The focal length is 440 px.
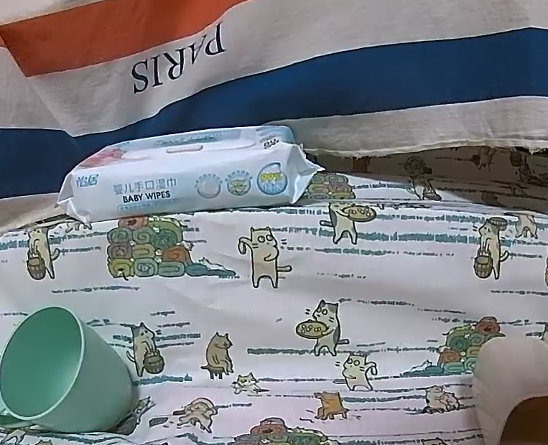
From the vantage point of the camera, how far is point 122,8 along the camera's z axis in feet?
1.255

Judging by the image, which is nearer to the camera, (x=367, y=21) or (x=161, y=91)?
(x=367, y=21)

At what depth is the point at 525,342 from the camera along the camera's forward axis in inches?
11.10

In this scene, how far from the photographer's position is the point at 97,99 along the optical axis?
1.381 feet

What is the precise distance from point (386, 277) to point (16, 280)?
331 mm

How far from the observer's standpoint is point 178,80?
43.9 centimetres

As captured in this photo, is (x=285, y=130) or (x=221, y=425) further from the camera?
(x=285, y=130)

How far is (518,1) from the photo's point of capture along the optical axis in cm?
31.9

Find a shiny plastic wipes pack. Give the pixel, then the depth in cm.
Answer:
(191,173), 34.8 cm

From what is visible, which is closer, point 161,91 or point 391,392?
point 391,392

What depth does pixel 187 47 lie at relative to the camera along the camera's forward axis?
1.411 ft

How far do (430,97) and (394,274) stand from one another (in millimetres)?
174

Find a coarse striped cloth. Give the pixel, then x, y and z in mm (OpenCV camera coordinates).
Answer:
(306, 26), at (27, -192, 397)

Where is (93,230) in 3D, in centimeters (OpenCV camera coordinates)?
(-15.4, 0.1, 35.6)

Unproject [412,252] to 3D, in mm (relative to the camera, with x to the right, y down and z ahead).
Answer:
(116, 23, 359)

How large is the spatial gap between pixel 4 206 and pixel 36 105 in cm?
10.0

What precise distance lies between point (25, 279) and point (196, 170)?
0.185 m

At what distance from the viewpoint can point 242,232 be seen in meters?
0.358

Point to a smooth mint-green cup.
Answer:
[62,377]

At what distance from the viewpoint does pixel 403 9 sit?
14.65 inches
